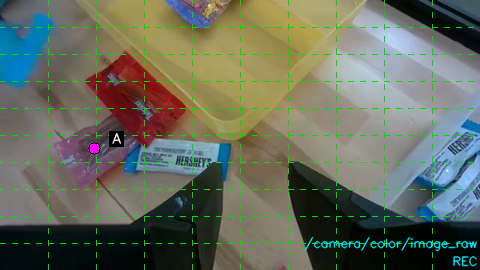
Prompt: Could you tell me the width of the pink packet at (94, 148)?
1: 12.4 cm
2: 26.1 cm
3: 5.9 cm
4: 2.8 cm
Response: 3: 5.9 cm

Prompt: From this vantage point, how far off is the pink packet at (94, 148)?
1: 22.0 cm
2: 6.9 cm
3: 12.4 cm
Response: 1: 22.0 cm

